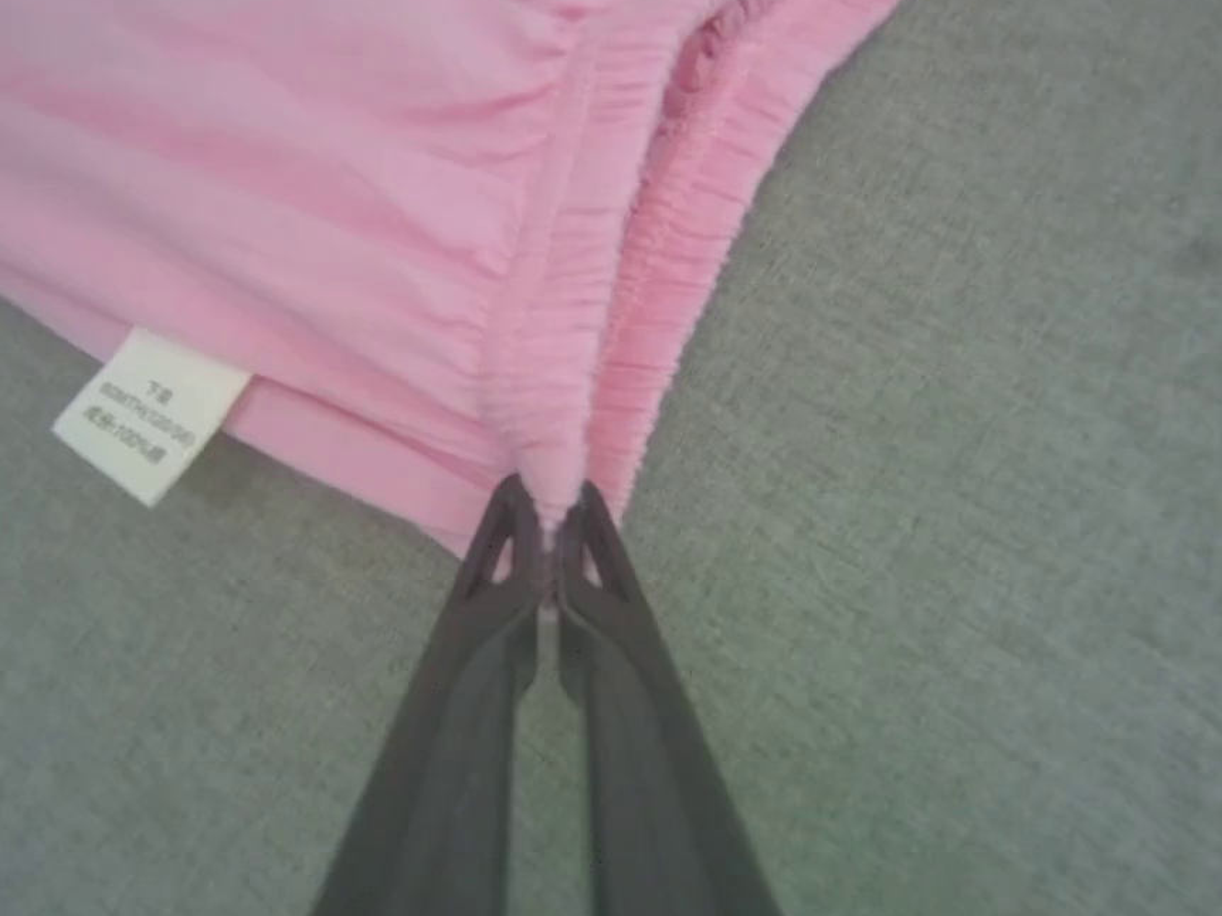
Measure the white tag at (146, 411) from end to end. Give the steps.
True size ~ 2.5 cm
Edge pixels: (101, 471), (193, 351)
Size in the image = sqrt((193 - 101)**2 + (471 - 351)**2) = 151 px
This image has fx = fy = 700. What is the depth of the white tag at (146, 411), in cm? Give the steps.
Depth = focal length * true size / size in the image = 700 * 2.5 / 151 = 11.6 cm
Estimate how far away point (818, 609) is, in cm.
10.9
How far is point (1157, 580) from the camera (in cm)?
10.6
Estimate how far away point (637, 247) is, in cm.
12.1
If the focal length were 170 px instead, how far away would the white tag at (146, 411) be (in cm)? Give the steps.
Depth = focal length * true size / size in the image = 170 * 2.5 / 151 = 2.8 cm
